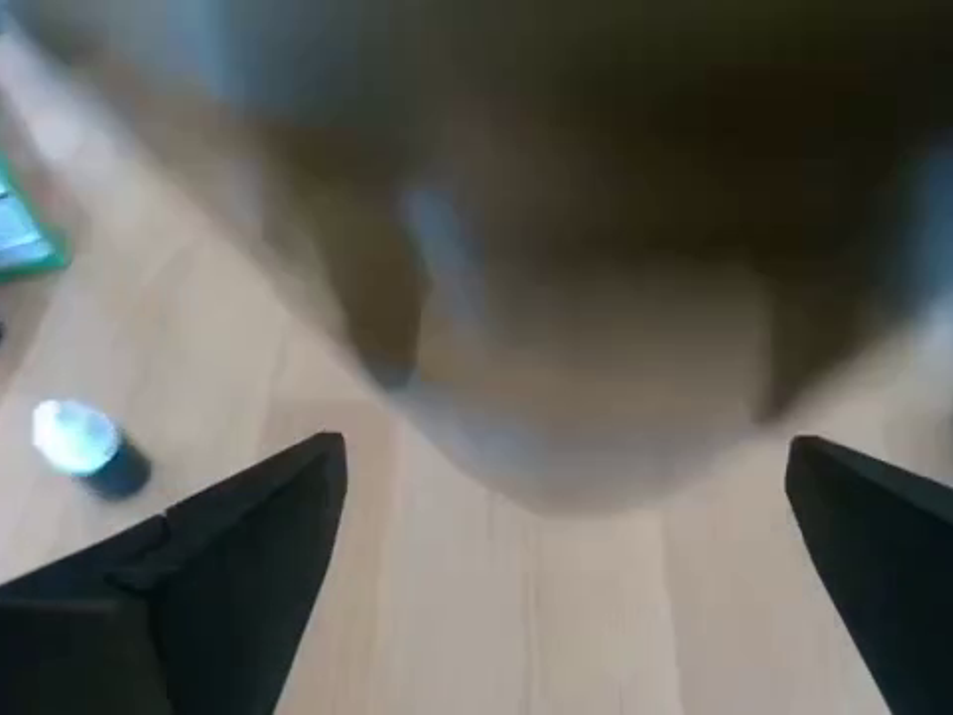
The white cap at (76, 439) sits 15.7 cm from the gripper's fingertips.
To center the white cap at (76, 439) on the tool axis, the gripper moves 13.7 cm left and 3.3 cm down.
